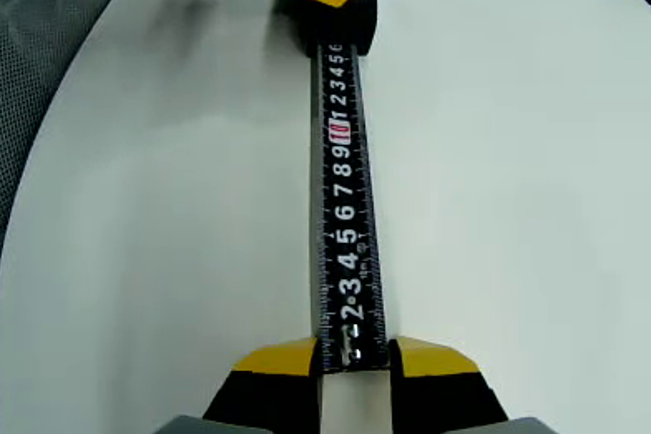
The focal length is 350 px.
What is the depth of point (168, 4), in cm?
23.7
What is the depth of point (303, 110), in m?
0.18
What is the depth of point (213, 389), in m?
0.11
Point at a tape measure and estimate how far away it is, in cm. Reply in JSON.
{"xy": [352, 331], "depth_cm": 11.4}
